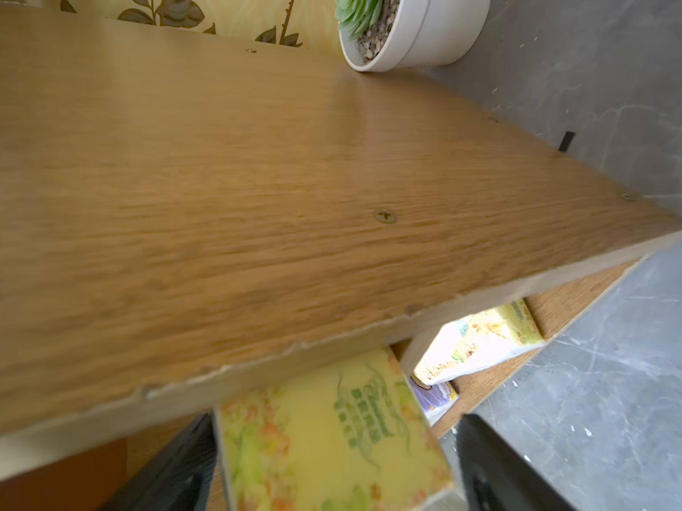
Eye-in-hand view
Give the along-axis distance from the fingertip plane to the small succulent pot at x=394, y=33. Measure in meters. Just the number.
0.175
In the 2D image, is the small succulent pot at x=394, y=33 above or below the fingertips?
Above.
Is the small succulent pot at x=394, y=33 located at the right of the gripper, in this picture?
Yes.
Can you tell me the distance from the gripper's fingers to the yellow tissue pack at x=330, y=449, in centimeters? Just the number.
3.5
